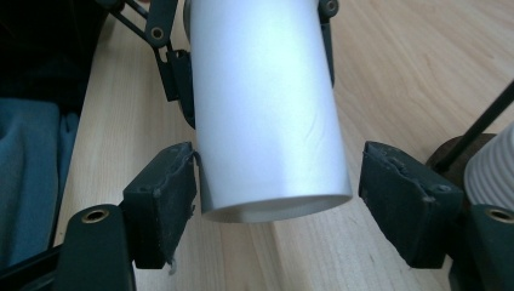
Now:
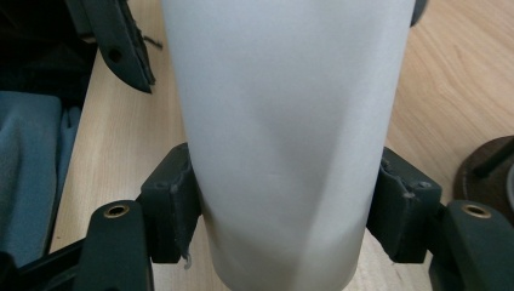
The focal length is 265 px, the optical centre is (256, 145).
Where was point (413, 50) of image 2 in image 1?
[388, 58]
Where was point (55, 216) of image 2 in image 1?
[57, 214]
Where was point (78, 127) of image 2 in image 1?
[77, 131]
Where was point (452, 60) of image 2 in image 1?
[422, 67]
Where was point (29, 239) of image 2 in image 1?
[35, 234]
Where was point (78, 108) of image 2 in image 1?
[75, 114]
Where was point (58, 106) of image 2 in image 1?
[57, 112]
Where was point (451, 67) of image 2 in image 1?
[421, 73]
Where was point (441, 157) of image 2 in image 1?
[411, 154]
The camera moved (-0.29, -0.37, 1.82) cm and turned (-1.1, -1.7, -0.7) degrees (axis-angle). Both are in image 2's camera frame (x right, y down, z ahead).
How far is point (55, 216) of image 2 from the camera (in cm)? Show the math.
Same point in image 1: (57, 214)
Lens distortion: small
Without the rotation = (57, 214) rotated by (1.1, 1.7, 0.7) degrees = (69, 205)
Shift in x = 69 - 55 = 14 px
Pixels from centre = 69 - 256 = -187 px
Depth = (focal length × move right - pixels from centre × move ahead) / shift = (265 × (-0.29) - (-187) × 1.82) / 14 = (-76.85 - (-340.34)) / 14 = 263.49 / 14 = 18.8 cm
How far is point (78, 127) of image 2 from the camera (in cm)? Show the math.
Same point in image 1: (77, 131)
Lens distortion: small
Without the rotation = (77, 131) rotated by (1.1, 1.7, 0.7) degrees = (88, 124)
Shift in x = 88 - 78 = 10 px
Pixels from centre = 88 - 256 = -168 px
Depth = (focal length × move right - pixels from centre × move ahead) / shift = (265 × (-0.29) - (-168) × 1.82) / 10 = (-76.85 - (-305.76)) / 10 = 228.91 / 10 = 22.9 cm
